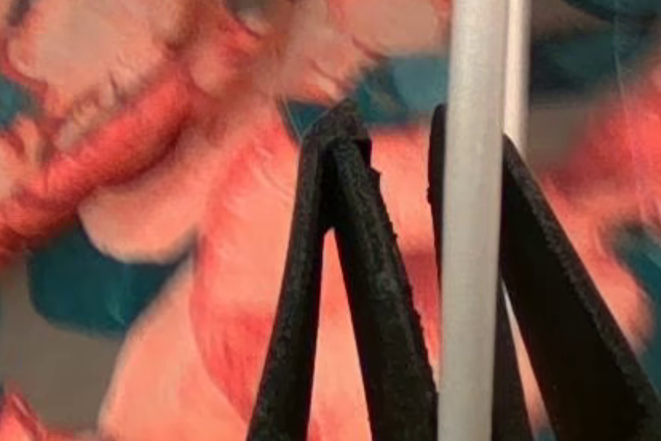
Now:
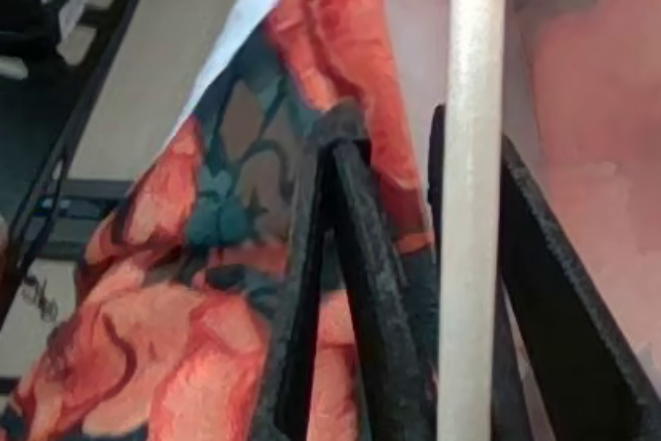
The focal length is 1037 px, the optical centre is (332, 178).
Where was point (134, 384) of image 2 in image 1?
out of view
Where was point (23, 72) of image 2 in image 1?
out of view
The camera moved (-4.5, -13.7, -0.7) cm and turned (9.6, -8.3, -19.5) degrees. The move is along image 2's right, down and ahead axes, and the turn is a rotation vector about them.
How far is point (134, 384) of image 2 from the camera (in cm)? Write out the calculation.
Match in image 1: out of view, so can't triangulate
Depth by eye ≈ 41.5 cm
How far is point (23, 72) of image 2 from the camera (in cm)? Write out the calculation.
Match in image 1: out of view, so can't triangulate
Depth by eye ≈ 60.6 cm
